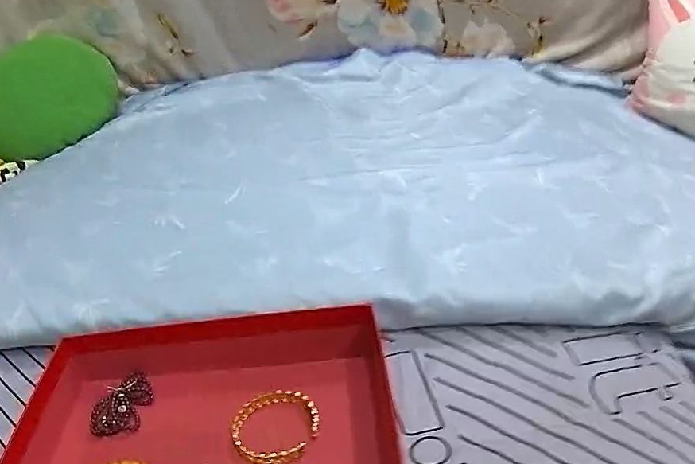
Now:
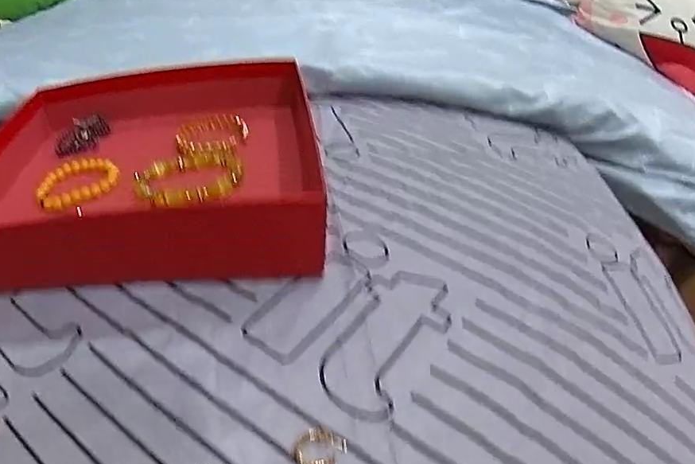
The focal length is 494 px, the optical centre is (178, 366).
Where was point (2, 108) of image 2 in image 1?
[25, 337]
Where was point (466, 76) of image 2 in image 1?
[565, 285]
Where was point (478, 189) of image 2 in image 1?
out of view
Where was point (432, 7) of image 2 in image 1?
[497, 130]
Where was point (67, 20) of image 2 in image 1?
[95, 172]
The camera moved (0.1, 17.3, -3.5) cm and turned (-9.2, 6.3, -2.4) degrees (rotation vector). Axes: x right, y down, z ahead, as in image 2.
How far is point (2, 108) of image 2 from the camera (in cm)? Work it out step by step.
Match in image 1: (25, 337)
Lens distortion: too large to triangulate
Estimated depth ~ 45.5 cm
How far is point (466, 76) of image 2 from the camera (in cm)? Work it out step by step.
Match in image 1: (565, 285)
Lens distortion: too large to triangulate
Estimated depth ~ 34.7 cm
